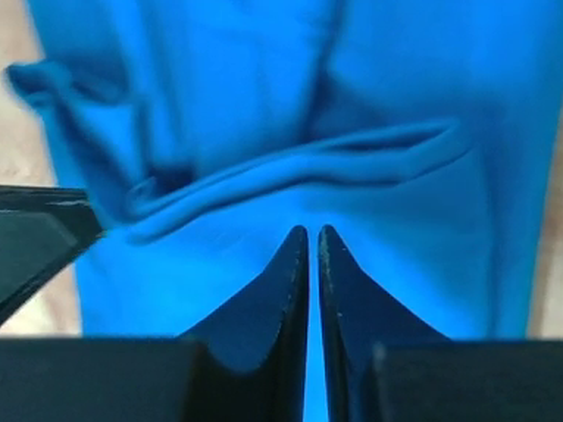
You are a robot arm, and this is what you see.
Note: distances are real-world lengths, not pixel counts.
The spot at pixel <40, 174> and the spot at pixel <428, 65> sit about 9.6 inches from each other.
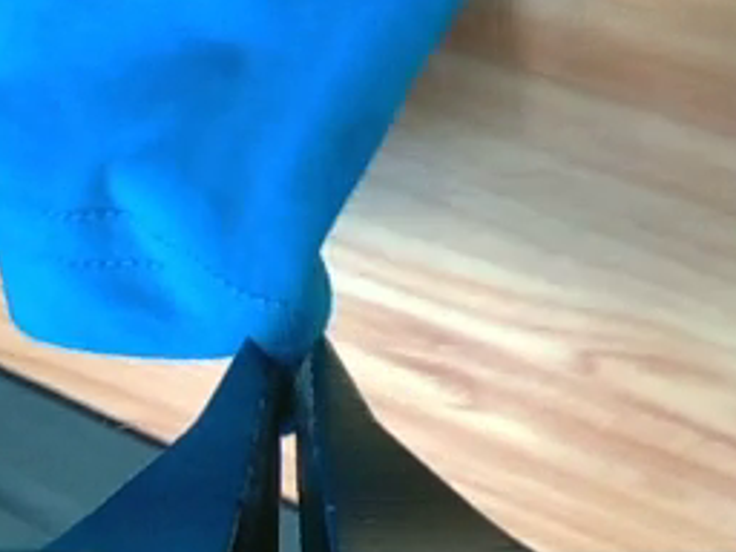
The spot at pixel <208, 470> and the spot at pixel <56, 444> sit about 7.3 inches from each other.
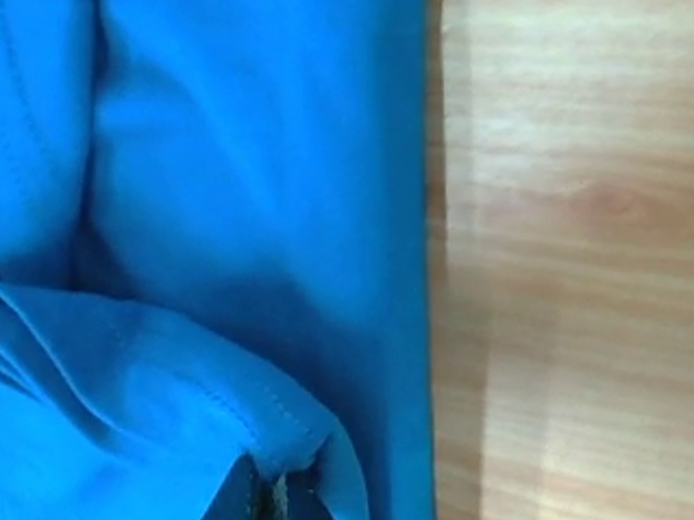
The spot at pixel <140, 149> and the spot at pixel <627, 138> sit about 3.5 inches from each other.
